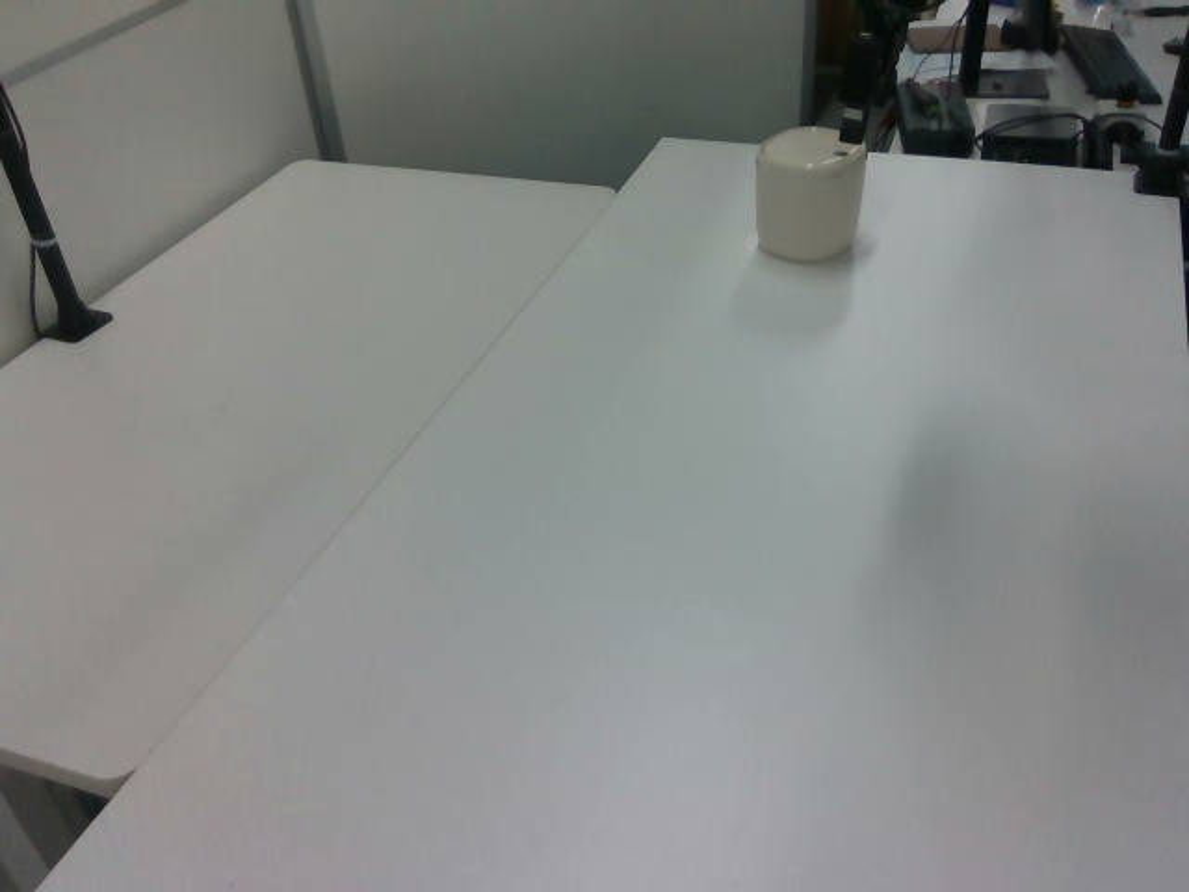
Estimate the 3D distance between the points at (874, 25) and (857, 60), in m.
0.037
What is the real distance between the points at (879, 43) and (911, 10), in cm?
4.4
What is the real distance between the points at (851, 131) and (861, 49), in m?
0.080
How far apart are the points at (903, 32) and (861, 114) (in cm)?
8.4
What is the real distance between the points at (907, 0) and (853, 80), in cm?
7.7
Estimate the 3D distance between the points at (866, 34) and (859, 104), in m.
0.057
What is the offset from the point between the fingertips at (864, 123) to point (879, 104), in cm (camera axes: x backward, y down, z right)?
-2.8, -2.6, 2.1
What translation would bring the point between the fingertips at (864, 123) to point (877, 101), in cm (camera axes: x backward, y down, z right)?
-2.7, -2.9, 1.9
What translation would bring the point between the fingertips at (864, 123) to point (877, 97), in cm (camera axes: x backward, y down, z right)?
-2.5, -3.2, 1.8
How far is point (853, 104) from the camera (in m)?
0.979
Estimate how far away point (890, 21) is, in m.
0.971
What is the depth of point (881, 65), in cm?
98.7
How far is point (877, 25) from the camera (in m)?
0.965
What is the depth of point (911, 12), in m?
0.959
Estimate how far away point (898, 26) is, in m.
1.004
